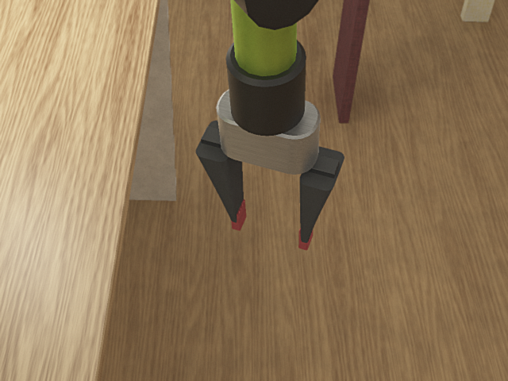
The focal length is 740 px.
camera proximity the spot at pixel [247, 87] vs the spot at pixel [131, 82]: the spot at pixel [247, 87]
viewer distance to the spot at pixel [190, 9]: 2.67 m
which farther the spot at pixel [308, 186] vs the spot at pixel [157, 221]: the spot at pixel [157, 221]
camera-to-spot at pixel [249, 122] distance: 0.50 m
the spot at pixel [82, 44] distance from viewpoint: 1.36 m
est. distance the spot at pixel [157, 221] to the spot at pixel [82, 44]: 0.68 m
